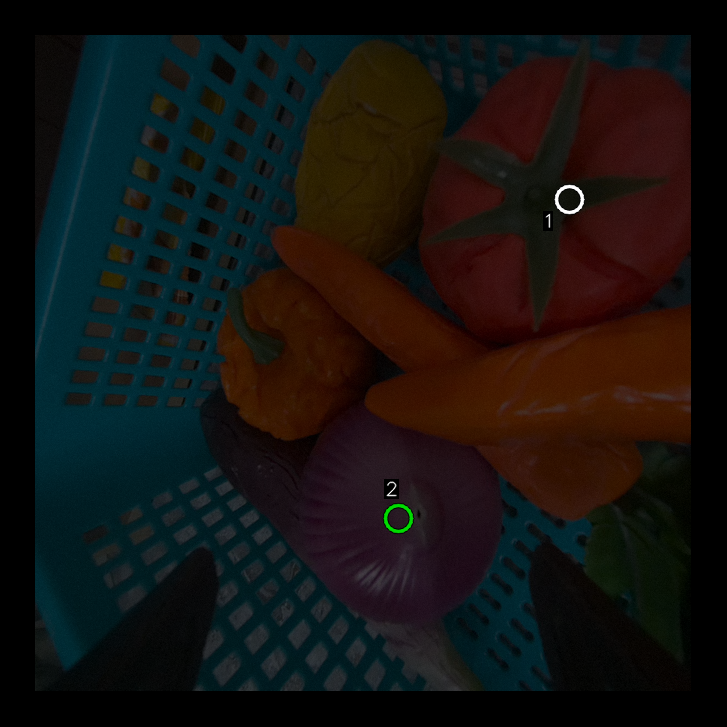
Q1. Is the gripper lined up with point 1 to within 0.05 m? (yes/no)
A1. no

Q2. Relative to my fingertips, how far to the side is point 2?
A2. right 0.011 m

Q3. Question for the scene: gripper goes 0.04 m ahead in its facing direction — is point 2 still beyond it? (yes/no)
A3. no

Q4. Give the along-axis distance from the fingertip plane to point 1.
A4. 0.029 m

